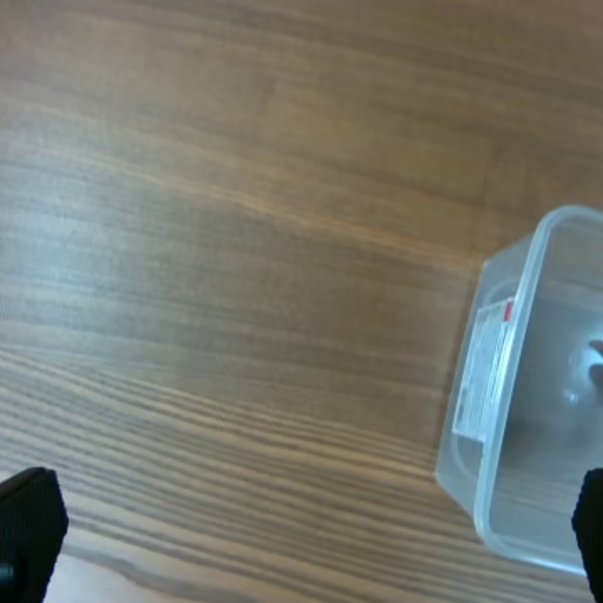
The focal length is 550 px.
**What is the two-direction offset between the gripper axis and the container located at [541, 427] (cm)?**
15.0 cm right; 17.0 cm down.

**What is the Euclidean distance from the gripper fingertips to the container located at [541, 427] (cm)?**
32.2 cm.

